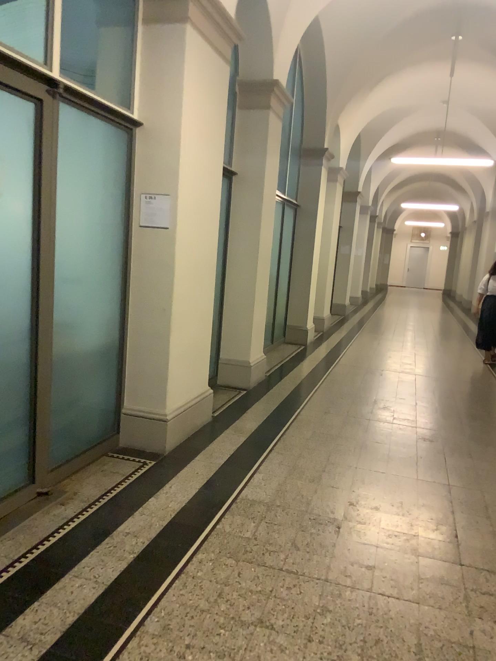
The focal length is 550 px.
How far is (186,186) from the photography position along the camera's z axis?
3.64 meters

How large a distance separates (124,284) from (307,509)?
189cm

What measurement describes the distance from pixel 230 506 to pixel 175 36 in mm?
2879

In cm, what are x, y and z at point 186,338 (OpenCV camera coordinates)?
(-44, 11, 397)

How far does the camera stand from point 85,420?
11.4 ft

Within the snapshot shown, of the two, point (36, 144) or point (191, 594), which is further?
point (36, 144)

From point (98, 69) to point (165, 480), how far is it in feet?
8.26

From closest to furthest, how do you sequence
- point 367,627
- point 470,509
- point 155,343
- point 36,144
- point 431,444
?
point 367,627
point 36,144
point 470,509
point 155,343
point 431,444

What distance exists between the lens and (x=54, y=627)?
2.00 metres

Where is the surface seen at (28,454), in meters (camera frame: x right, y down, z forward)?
(-1.15, 0.69, 2.88)

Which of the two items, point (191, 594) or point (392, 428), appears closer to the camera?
point (191, 594)

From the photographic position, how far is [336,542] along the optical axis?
9.05 ft

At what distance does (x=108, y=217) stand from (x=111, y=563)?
206 cm

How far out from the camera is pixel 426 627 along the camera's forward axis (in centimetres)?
218

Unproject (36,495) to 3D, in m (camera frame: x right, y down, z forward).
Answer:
(-1.12, 0.92, 2.92)

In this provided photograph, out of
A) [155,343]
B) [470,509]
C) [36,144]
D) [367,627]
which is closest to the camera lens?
[367,627]

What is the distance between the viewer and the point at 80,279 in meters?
3.21

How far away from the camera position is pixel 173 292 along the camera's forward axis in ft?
12.3

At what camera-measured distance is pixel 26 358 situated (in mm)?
2811

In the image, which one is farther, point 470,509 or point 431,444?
point 431,444

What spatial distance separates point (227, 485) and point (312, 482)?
0.55 meters

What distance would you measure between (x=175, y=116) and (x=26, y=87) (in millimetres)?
1108

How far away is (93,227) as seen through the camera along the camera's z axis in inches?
130
